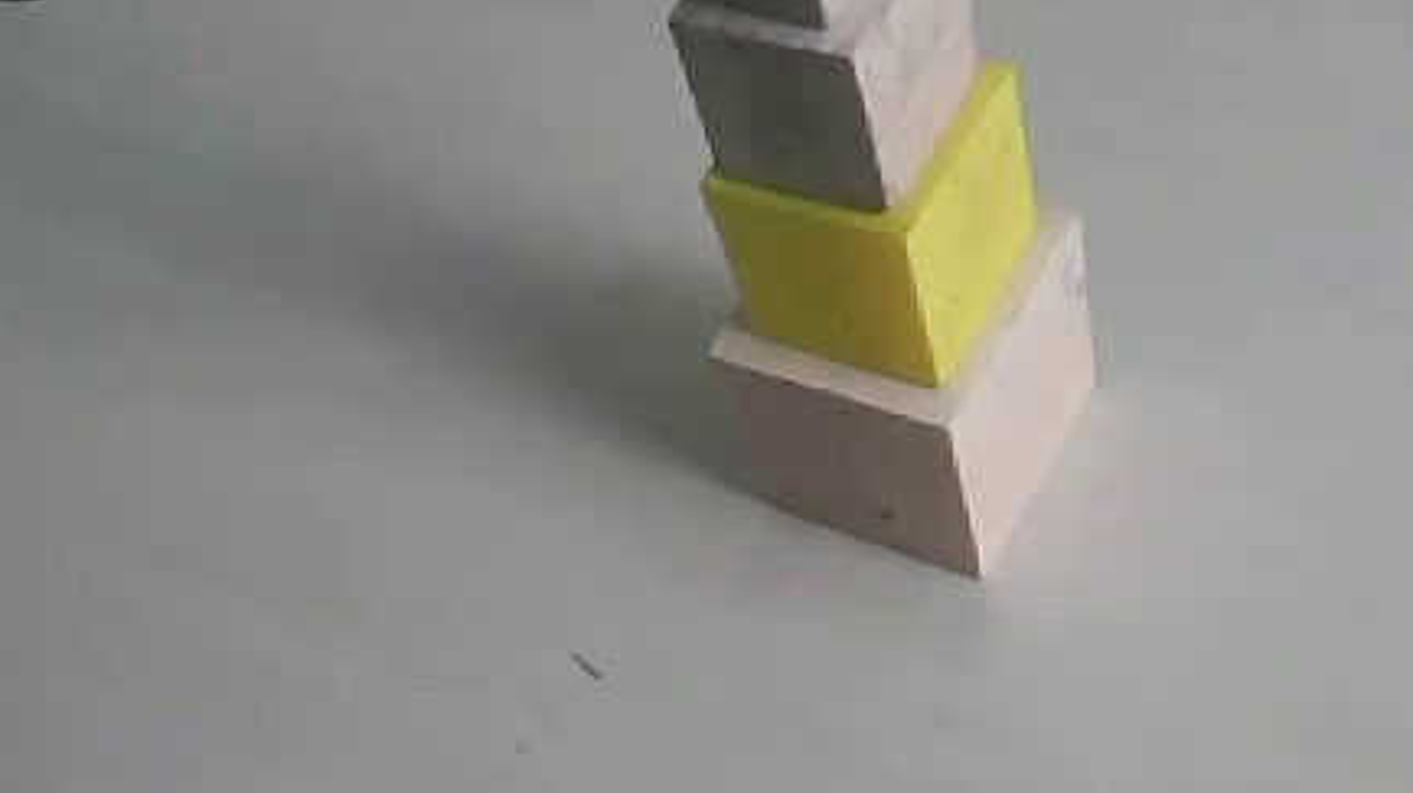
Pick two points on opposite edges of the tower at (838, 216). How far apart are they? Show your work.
Physical span ≈ 8.7 cm
Opposite edges: (719, 233), (1036, 189)
Apparent span = √((1036 − 719)² + (233 − 189)²) = 320 px
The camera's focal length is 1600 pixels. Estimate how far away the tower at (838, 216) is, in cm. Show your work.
Depth = focal length × physical span / apparent span = 1600 × 8.7 / 320 = 43.5 cm
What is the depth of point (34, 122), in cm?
72.1
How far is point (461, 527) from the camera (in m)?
0.548
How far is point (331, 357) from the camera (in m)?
0.604
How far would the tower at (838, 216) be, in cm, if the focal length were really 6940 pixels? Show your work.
Depth = focal length × physical span / apparent span = 6940 × 8.7 / 320 = 188.7 cm
